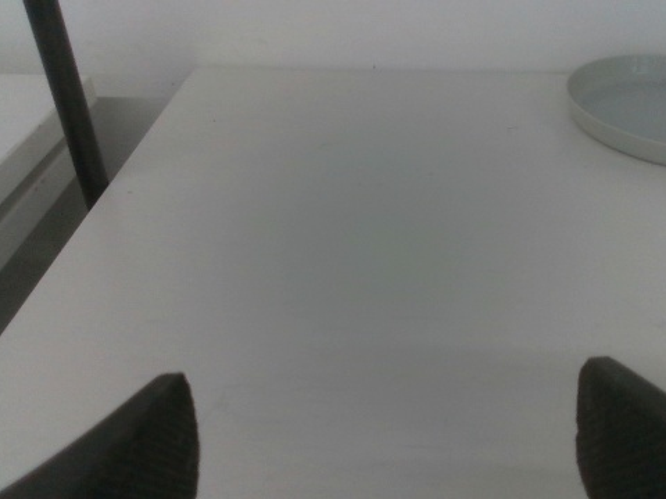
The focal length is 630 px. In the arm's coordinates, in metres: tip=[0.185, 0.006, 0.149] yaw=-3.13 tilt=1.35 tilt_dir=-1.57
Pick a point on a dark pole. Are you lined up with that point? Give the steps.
Dark pole: at (64, 96)
Where the gripper would land, going straight down: below the picture
Offset right in the picture ≈ -0.191 m
Offset up in the picture ≈ 0.298 m
Picture right, in the arm's axes = (cos(yaw), sin(yaw)) = (cos(-3.13), sin(-3.13)) = (-1.000, -0.012)
Picture up, in the arm's axes = (-sin(yaw), cos(yaw)) = (0.012, -1.000)
Move = offset right · picture right + offset up · picture up = -0.191 · (-1.000, -0.012) + 0.298 · (0.012, -1.000) = (0.195, -0.296) m
Goal = tip + move = (0.185, 0.006) + (0.195, -0.296) = (0.380, -0.290) m
Distance to move = √(0.195² + (-0.296)²) = 0.354 m
Lined up (within 0.02 m)? 0.354 ≥ 0.02, so no
